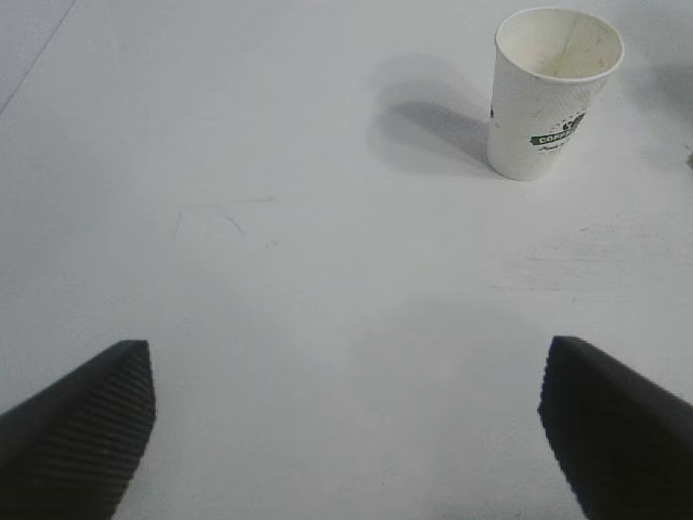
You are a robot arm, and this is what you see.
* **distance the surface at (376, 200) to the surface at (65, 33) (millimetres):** 364
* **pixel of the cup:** (551, 91)
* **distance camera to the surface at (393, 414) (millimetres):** 341
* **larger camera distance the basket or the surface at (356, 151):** Not found
